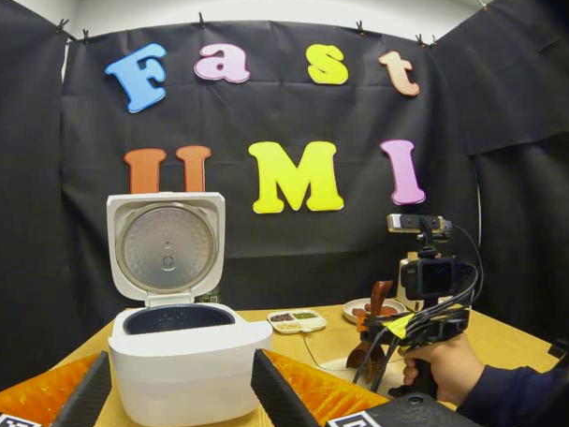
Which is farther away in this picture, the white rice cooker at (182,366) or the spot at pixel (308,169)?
spot at pixel (308,169)

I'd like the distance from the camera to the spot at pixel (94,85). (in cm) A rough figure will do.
91

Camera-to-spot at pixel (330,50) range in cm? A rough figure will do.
115

